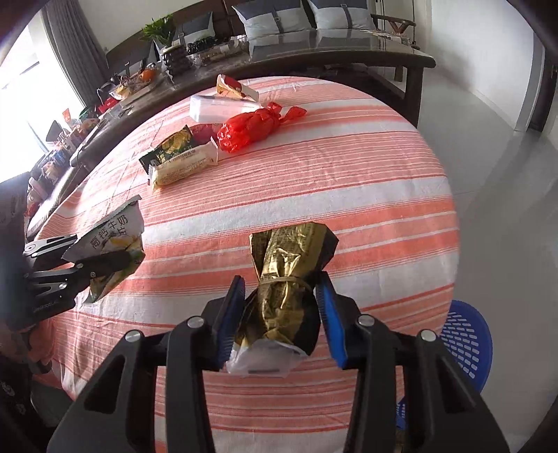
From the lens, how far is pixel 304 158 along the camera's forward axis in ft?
0.735

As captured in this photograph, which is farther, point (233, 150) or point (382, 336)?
point (233, 150)

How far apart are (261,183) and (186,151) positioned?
0.116 metres

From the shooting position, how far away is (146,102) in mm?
475

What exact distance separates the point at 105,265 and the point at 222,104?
22.7 centimetres

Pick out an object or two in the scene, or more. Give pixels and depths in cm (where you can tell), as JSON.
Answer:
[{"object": "green wrapper", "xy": [171, 146], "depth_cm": 25.5}, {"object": "gold foil packet", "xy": [286, 279], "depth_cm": 10.5}, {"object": "striped table", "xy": [349, 167], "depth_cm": 20.4}, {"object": "blue basket", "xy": [467, 338]}]

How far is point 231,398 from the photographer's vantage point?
0.371 feet

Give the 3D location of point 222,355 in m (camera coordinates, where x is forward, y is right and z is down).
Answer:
(0.067, -0.020, 0.045)

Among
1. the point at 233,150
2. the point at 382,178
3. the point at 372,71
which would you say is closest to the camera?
the point at 382,178

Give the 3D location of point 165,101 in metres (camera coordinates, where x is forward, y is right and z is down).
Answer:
(0.448, -0.309, -0.352)

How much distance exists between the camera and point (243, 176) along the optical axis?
226 millimetres

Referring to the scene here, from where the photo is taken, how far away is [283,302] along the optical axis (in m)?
0.096

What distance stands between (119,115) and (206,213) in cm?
70.2

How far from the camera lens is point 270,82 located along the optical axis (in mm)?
384

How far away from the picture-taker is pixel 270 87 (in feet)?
1.187

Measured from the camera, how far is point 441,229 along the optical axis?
0.149 meters

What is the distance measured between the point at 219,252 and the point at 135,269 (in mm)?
81

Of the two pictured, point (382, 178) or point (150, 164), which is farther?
point (150, 164)
